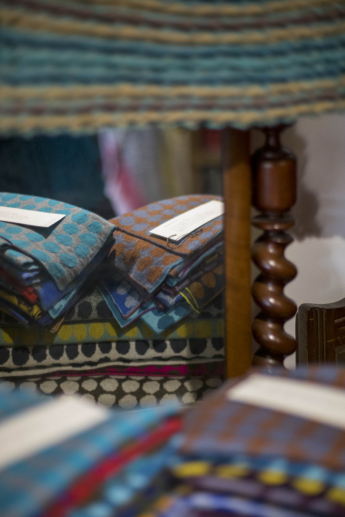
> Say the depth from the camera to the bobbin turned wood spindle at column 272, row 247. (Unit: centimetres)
around 75 centimetres
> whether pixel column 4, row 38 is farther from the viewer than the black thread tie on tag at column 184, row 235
no
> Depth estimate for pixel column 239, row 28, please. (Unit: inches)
around 25 inches
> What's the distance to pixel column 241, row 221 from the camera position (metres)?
around 0.75 metres
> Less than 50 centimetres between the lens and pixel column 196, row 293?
no
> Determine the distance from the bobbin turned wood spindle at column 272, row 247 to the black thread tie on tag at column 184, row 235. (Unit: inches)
around 8 inches
